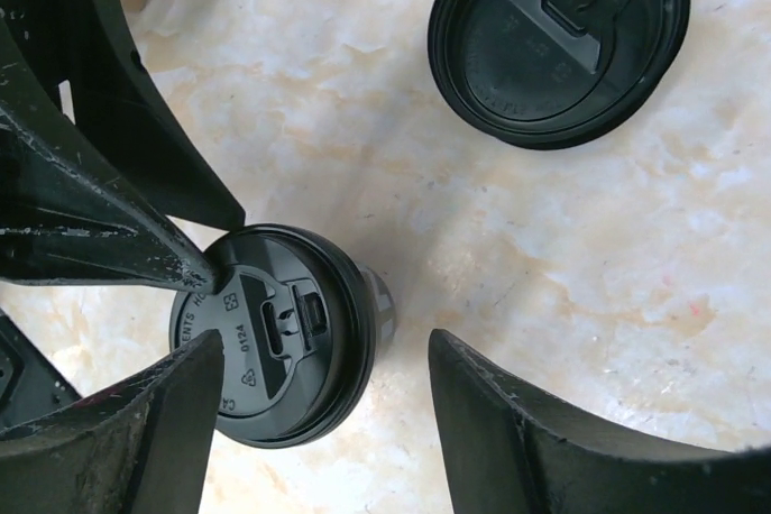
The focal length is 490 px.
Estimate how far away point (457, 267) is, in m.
0.26
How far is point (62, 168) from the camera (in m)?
0.15
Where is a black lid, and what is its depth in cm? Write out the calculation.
Location: (548, 66)
Endpoints: (433, 74), (662, 74)
Size in the image = 662 - 433 = 229 px
Real size ≈ 8.6 cm
Distance from the camera = focal length × real size / size in the image = 490 × 8.6 / 229 = 18.4 cm
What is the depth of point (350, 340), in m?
0.17
